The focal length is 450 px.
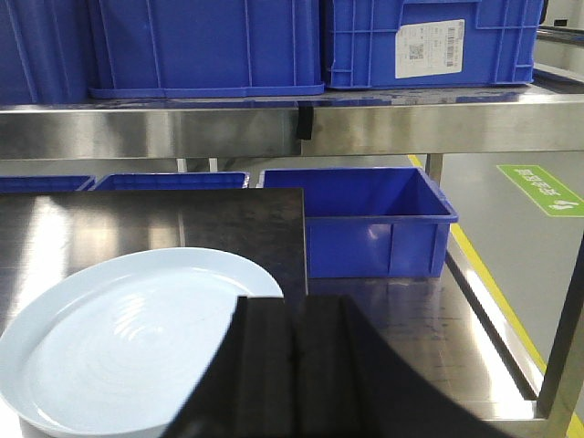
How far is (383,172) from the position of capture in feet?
4.383

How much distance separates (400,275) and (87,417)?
95.0 centimetres

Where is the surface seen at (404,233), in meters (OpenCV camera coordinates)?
(0.269, 0.072, 1.078)

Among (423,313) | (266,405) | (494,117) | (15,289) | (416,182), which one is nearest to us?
(266,405)

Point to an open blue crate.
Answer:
(374, 220)

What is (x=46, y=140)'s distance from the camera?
1.741ft

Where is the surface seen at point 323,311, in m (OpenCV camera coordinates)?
(0.007, 0.025, 0.105)

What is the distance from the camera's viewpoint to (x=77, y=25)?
621 mm

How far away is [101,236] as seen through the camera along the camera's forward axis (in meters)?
0.473

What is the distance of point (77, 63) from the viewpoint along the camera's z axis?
63.2cm

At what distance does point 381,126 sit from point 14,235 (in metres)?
0.429

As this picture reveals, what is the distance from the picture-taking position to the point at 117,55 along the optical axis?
653mm

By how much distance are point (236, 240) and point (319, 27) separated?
0.346 metres

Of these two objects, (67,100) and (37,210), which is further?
(67,100)

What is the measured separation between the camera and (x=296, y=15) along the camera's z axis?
24.90 inches

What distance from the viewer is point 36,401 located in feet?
0.885

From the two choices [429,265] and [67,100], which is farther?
[429,265]

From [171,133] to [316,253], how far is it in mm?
683
